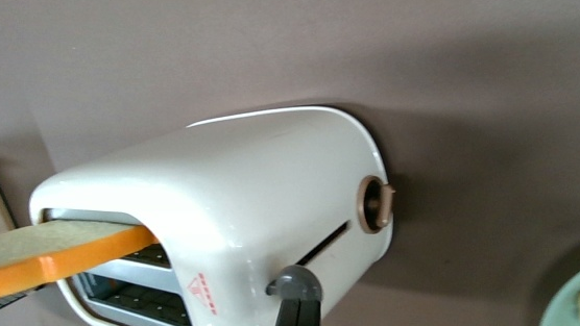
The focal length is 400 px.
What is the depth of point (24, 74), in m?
0.564
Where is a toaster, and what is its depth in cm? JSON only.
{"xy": [245, 196], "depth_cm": 19.4}
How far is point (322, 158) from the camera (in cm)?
24.5
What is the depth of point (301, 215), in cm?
21.5
